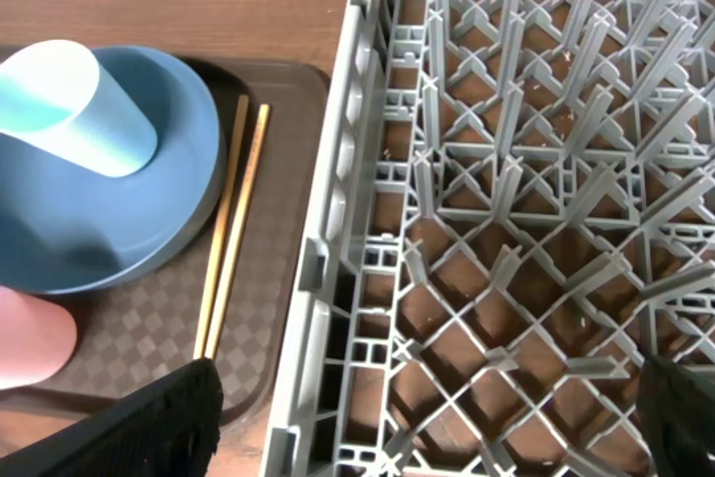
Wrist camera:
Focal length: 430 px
alignment offset from the gripper axis to the light-blue cup: 22.3 cm to the left, 2.6 cm up
the light-blue cup depth along approach from the gripper tips: 20.6 cm
